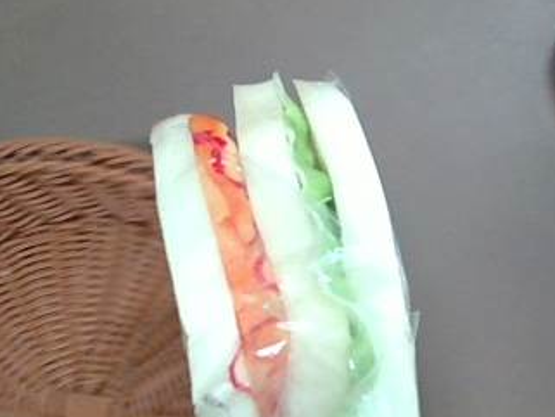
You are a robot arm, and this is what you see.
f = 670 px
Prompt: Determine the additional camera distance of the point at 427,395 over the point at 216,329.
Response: 24.2 cm

